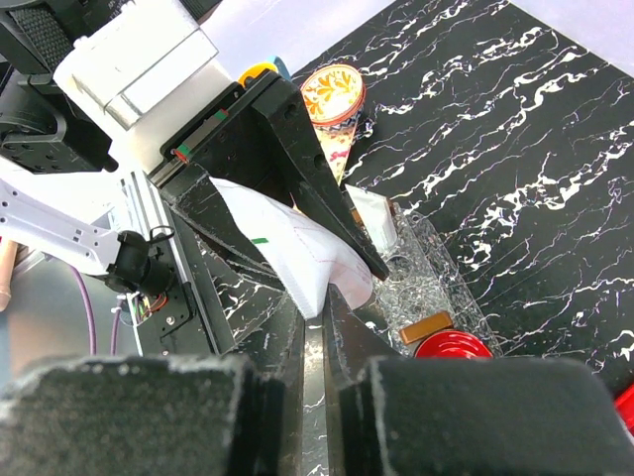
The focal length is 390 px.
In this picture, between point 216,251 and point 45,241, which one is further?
point 45,241

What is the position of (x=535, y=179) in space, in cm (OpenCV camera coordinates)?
(30.1, -8.7, 54.0)

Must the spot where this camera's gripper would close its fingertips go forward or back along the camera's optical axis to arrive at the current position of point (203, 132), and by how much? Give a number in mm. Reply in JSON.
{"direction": "forward", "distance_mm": 24}

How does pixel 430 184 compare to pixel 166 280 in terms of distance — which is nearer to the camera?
pixel 430 184

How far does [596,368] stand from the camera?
34 millimetres

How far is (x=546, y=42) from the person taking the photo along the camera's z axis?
2.031 ft

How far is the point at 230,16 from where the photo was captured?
0.703 m

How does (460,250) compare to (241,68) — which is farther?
(241,68)

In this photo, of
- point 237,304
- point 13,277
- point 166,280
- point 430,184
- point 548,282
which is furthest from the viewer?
point 13,277

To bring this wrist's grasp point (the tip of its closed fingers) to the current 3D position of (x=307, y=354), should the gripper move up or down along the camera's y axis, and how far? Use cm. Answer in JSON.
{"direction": "down", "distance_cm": 14.3}

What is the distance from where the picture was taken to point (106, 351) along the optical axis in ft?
2.265

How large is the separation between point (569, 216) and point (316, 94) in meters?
0.443

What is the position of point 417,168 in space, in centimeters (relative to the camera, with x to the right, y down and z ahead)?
(15.3, -11.7, 61.3)

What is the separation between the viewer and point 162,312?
0.672 meters

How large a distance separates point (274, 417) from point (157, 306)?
683 millimetres

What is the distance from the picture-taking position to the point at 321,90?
2.254ft

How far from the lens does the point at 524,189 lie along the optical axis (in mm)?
540

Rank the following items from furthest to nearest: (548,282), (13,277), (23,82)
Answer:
(13,277) → (548,282) → (23,82)

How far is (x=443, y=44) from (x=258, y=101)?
64.4 centimetres

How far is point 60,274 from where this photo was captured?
0.822 metres

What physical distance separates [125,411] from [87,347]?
82.1 centimetres

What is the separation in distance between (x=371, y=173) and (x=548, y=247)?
0.922 ft

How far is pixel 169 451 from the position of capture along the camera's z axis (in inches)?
1.19

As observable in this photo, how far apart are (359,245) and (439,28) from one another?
66.5cm

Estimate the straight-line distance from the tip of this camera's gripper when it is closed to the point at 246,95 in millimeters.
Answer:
96

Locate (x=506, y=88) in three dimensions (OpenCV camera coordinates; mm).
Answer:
(296, -244, 612)

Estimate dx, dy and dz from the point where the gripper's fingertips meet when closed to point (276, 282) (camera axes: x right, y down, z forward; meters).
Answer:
(-0.026, 0.005, 0.093)
